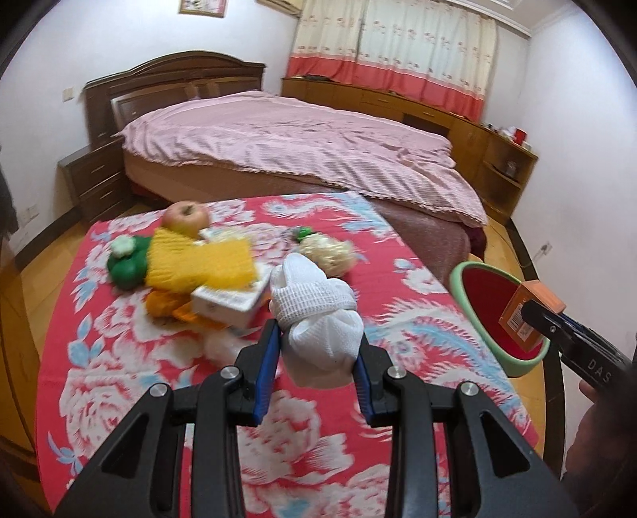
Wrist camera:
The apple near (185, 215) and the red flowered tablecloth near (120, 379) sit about 21 cm from each other.
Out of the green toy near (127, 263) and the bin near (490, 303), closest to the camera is the green toy.
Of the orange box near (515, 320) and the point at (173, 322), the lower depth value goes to the orange box near (515, 320).
